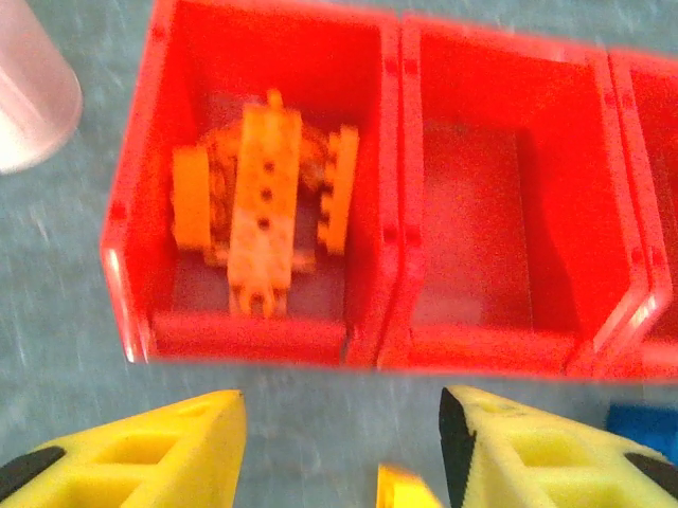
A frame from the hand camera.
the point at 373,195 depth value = 8 inches
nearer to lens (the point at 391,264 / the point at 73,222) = the point at 391,264
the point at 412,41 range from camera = 8 inches
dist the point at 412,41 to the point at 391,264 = 5 inches
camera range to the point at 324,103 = 11 inches
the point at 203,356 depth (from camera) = 8 inches
